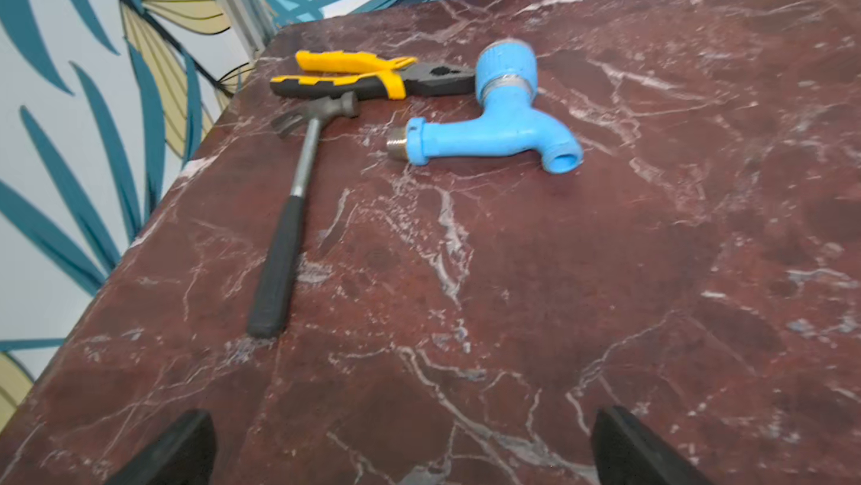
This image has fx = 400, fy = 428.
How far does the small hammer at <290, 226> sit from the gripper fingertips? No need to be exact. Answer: 156 mm
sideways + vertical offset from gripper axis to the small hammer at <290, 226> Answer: 65 mm to the left, 31 mm down
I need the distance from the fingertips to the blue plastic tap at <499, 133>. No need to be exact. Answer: 164 mm
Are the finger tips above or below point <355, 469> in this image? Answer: above
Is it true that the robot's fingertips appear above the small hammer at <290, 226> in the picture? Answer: no
